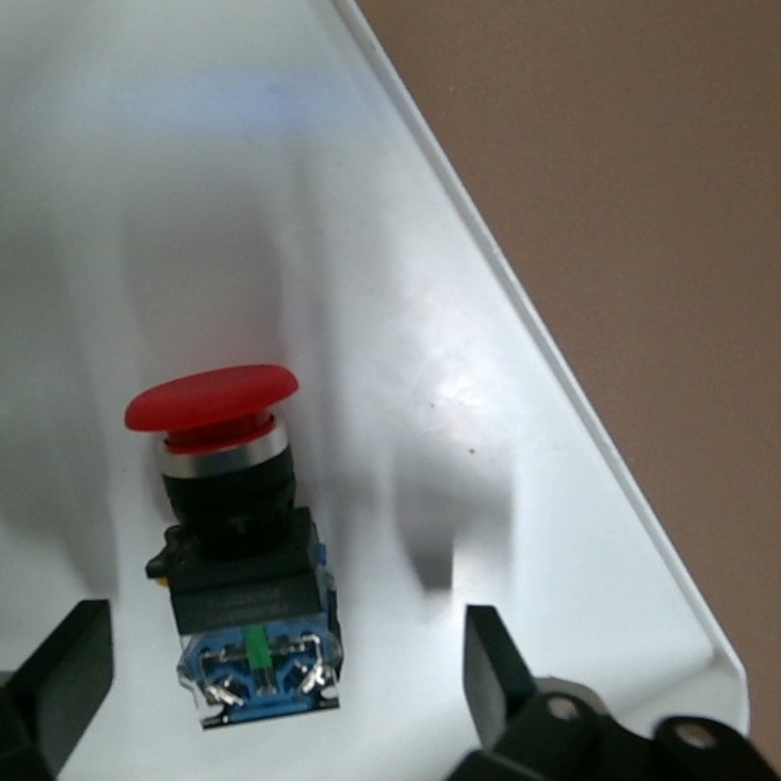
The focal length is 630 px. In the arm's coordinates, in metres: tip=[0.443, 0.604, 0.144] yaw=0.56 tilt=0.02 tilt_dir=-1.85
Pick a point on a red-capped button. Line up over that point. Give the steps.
Red-capped button: pixel (210, 410)
Going straight down, the gripper lands at: (294, 622)
Error right in the image ~ -0.014 m
Error up in the image ~ 0.060 m
Image right, in the arm's axes = (cos(yaw), sin(yaw)) = (cos(0.56), sin(0.56)) = (0.847, 0.531)
Image up, in the arm's axes = (-sin(yaw), cos(yaw)) = (-0.531, 0.847)
Move = error right * image right + error up * image up = -0.014 * (0.847, 0.531) + 0.060 * (-0.531, 0.847) = (-0.044, 0.043) m
Goal = tip + move = (0.443, 0.604) + (-0.044, 0.043) = (0.399, 0.647) m
Distance to move = sqrt((-0.044)**2 + 0.043**2) = 0.062 m
Lined up before the move (within 0.02 m)? 0.062 >= 0.02, so no
